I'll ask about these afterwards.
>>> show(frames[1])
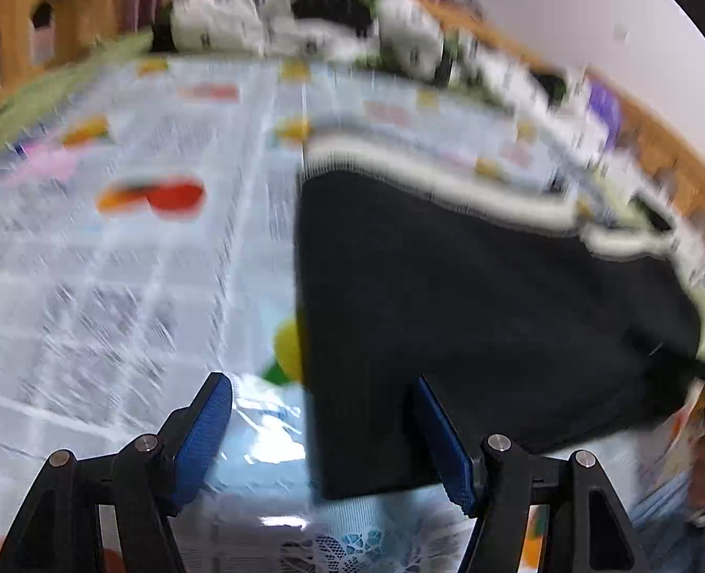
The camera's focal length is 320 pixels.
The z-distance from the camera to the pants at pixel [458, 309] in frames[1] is 16.3cm.
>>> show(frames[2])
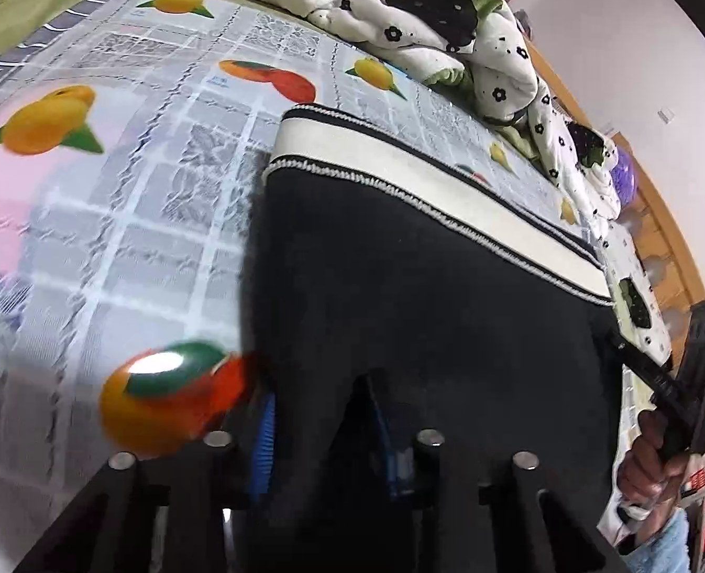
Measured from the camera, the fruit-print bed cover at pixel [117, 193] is 11.1cm away.
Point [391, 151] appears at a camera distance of 15.7cm.
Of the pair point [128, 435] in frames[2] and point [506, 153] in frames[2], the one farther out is point [506, 153] in frames[2].
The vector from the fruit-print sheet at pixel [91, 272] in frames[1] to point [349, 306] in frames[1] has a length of 14.7cm.
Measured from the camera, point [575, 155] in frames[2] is 84.7cm away.
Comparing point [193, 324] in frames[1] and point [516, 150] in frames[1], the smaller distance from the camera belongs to point [193, 324] in frames[1].
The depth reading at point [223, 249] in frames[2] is 13.1cm.
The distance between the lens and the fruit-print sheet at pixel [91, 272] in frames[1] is 14.0cm.
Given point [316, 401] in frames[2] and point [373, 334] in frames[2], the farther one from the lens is point [373, 334] in frames[2].
